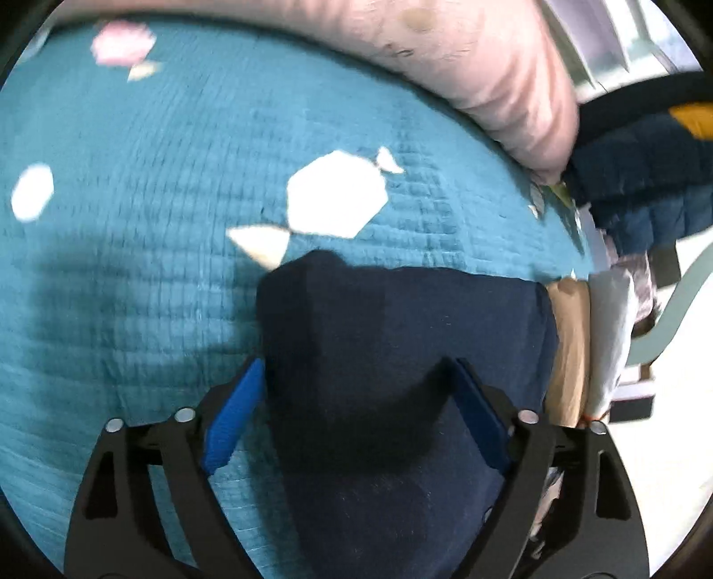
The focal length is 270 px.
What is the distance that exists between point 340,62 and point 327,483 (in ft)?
1.23

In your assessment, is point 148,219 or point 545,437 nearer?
point 545,437

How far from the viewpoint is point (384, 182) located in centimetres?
22.7

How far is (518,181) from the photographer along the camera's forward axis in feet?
1.43

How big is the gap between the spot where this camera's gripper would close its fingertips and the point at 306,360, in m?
0.03

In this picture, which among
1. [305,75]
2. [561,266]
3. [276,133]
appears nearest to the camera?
[276,133]

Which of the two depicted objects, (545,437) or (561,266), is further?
(561,266)

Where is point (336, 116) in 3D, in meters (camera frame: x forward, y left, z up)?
(0.216, 0.019, 0.156)

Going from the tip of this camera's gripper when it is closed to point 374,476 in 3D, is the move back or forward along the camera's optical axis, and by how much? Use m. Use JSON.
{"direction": "back", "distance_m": 0.029}

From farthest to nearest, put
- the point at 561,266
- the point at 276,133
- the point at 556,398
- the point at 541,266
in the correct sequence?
the point at 561,266, the point at 541,266, the point at 556,398, the point at 276,133

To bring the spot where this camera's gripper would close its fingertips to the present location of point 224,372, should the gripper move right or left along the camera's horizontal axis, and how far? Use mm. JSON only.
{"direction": "left", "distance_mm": 70}

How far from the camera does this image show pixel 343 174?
20.5cm

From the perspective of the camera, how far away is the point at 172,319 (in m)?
0.12

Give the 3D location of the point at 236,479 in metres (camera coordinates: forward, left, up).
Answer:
(0.113, 0.066, -0.106)

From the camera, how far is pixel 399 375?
120 millimetres

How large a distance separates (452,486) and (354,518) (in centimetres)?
5.6

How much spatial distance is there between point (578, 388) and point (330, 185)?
40.8cm

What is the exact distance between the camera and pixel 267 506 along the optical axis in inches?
4.57

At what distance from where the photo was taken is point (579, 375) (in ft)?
0.92

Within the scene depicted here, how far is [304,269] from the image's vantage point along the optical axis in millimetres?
126

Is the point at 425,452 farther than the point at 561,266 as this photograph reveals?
No

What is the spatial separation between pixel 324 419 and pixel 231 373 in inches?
2.32

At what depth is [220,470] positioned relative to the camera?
0.361 feet

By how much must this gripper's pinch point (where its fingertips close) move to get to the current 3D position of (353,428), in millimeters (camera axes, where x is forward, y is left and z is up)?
(-23, 1, -26)

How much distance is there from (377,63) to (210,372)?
13.83 inches

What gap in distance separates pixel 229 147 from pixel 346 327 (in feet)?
0.48

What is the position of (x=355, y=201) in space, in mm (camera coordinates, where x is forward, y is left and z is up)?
(206, 1, 67)
